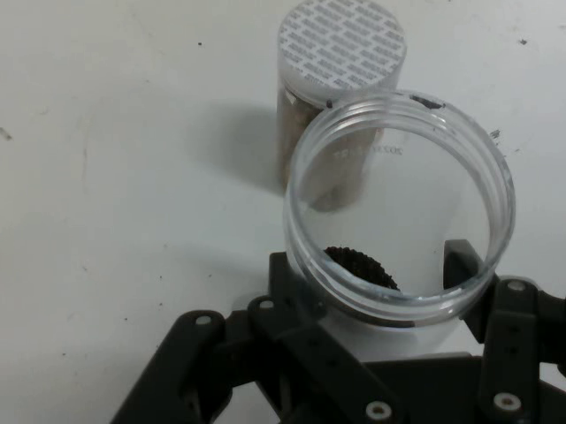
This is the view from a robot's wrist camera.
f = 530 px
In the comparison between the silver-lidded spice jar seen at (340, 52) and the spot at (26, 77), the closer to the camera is the silver-lidded spice jar seen at (340, 52).
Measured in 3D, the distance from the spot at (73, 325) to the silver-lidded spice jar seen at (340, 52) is twenty-one centimetres.
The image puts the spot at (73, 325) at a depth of thirty-one centimetres.
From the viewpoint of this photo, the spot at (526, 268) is thirty-three centimetres away.
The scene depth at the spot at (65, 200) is thirty-five centimetres.
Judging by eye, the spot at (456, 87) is forty centimetres from the camera.
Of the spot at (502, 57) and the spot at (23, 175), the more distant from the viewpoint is the spot at (502, 57).
